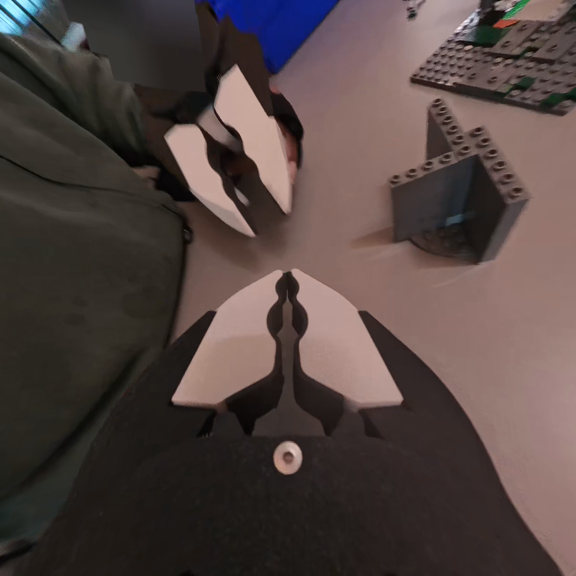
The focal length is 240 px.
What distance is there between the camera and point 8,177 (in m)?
0.190

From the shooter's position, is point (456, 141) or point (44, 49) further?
point (44, 49)

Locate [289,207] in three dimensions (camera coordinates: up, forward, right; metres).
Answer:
(0.053, 0.158, 0.001)

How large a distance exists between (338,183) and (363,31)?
221mm

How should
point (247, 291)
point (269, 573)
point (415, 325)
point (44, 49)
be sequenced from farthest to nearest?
1. point (44, 49)
2. point (415, 325)
3. point (247, 291)
4. point (269, 573)

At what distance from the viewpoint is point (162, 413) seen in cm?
6.1

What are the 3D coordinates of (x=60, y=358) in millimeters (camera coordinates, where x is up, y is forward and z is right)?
(-54, 184, -173)

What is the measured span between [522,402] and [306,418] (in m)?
0.121

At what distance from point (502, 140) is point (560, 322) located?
0.435 ft

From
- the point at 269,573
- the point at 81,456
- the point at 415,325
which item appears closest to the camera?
the point at 269,573

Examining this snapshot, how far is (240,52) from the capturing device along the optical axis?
5.88 inches

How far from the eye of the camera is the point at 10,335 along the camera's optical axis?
0.165 meters

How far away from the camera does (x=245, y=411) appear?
0.069m

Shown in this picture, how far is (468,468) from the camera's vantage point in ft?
0.169

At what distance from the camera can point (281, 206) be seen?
156mm

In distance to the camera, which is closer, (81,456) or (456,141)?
(456,141)

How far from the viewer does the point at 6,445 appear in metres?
0.164

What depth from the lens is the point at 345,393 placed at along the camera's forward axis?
2.59 inches

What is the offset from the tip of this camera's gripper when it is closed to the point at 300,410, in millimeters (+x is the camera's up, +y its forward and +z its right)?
(-96, 28, 9)

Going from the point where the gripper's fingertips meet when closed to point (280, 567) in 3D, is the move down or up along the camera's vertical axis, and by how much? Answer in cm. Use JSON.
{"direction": "down", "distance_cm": 5.1}

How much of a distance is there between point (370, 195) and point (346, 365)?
6.93 inches

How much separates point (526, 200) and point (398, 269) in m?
0.080

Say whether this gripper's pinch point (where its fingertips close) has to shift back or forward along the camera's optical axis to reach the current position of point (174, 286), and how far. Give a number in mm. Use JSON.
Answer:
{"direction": "forward", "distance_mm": 120}

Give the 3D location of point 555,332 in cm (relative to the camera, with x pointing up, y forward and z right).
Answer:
(-2.3, 12.6, 14.0)

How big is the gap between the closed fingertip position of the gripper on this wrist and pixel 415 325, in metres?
0.090

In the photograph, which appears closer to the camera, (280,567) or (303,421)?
(280,567)

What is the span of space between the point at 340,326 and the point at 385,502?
51 mm
